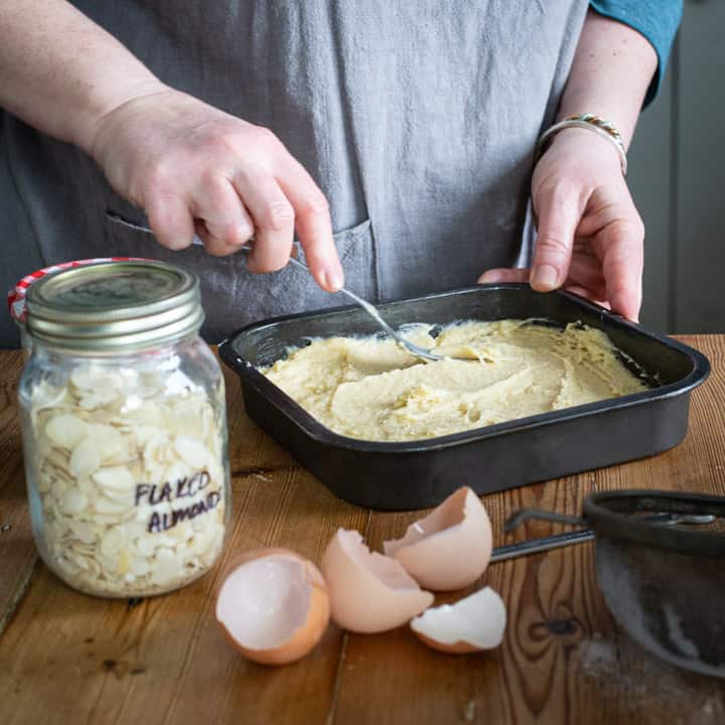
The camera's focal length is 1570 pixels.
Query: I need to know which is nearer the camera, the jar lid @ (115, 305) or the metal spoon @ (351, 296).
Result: The jar lid
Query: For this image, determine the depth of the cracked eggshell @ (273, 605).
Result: 61.6 cm
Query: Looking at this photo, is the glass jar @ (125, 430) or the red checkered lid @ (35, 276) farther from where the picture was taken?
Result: The red checkered lid
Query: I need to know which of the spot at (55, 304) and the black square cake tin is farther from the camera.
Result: The black square cake tin
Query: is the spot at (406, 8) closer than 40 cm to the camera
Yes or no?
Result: No
